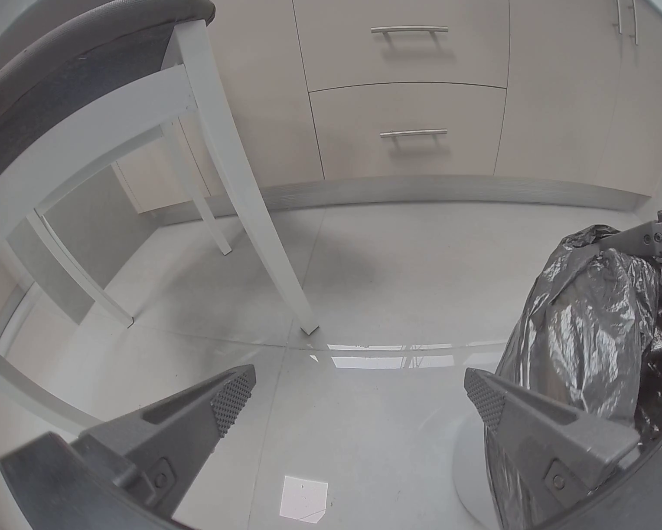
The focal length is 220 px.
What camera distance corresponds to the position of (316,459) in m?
0.240

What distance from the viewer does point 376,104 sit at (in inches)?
16.63

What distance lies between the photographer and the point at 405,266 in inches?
17.97

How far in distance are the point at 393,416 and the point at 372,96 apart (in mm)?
591

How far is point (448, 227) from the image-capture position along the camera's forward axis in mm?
521

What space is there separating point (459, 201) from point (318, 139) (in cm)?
44.6

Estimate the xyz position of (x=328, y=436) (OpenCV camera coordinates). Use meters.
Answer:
(-0.008, 0.231, 0.259)

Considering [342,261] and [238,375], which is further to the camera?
[342,261]

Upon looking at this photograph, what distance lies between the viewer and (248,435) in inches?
10.80

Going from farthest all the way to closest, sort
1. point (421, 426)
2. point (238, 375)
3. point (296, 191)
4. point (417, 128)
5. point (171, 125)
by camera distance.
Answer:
point (296, 191)
point (417, 128)
point (171, 125)
point (421, 426)
point (238, 375)

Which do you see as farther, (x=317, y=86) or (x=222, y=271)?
(x=222, y=271)

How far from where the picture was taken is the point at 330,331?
381mm

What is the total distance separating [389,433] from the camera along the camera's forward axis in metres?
0.248

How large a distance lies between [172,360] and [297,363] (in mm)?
269

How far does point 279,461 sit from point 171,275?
0.564 m

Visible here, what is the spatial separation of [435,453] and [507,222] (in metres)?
0.578

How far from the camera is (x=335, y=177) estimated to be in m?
0.565

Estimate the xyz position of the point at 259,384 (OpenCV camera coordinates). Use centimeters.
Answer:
(-11.7, 19.1, 33.2)

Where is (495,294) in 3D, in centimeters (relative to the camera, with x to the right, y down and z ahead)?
(31.0, 5.8, 35.9)

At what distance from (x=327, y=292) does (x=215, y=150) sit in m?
0.325

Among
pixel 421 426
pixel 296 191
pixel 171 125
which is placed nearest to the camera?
pixel 421 426

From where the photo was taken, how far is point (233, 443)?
0.266 m

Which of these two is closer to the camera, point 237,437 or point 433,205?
point 237,437
